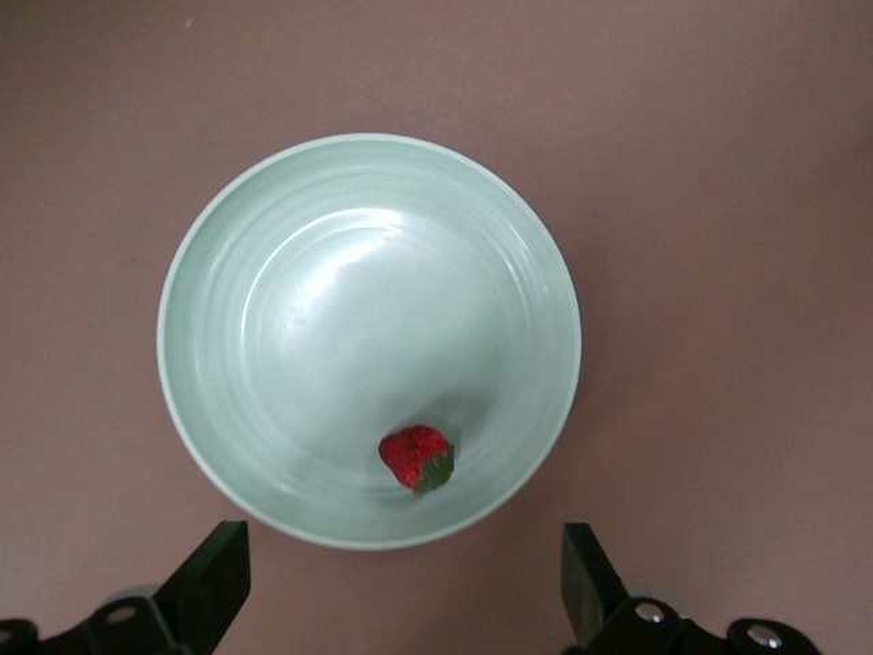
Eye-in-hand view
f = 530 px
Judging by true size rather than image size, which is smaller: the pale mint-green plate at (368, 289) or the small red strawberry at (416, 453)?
the small red strawberry

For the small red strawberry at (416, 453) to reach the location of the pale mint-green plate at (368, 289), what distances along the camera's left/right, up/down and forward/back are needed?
left: 2.4 centimetres; up: 8.0 centimetres; forward: 1.2 centimetres

